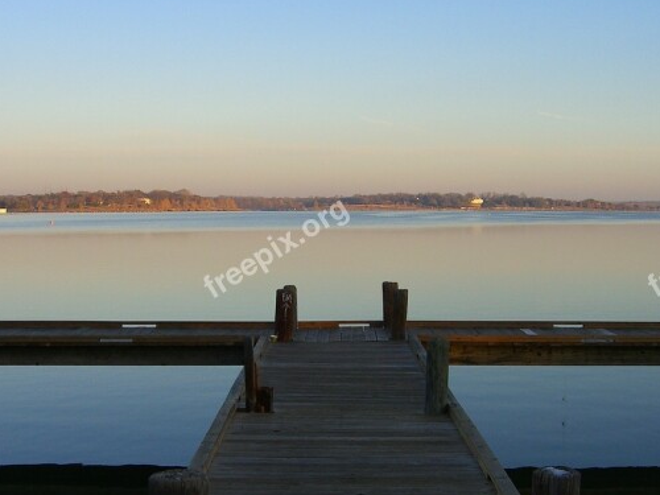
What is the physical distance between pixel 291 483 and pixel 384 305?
9894mm

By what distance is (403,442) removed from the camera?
34.0ft

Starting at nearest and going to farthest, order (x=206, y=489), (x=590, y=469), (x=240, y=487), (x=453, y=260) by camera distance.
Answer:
(x=206, y=489)
(x=240, y=487)
(x=590, y=469)
(x=453, y=260)

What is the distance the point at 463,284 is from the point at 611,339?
29.1 m

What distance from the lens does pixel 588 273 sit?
51.1 m

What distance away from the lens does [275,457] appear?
9632 millimetres

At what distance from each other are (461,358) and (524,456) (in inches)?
84.6

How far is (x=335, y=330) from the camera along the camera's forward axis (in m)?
19.0

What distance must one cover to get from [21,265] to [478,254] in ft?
105

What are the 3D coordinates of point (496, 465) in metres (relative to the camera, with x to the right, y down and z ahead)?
(1.64, 2.14, 8.95)

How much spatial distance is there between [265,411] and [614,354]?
8249mm

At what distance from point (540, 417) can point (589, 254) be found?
49854 millimetres

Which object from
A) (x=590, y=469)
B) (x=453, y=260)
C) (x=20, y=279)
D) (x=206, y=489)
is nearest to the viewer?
(x=206, y=489)

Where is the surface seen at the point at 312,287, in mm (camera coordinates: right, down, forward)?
(-867, 1930, 44327)

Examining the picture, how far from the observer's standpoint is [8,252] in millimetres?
70338

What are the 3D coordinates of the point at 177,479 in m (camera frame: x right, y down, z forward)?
(-0.90, 1.37, 5.32)

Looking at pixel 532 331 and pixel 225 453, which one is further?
pixel 532 331

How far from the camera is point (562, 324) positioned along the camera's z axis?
18.8m

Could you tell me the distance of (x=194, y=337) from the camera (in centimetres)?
1713

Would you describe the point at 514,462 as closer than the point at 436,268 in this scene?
Yes

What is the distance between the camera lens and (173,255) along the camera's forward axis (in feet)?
219

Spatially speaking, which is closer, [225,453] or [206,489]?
[206,489]

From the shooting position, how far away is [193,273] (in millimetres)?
51798
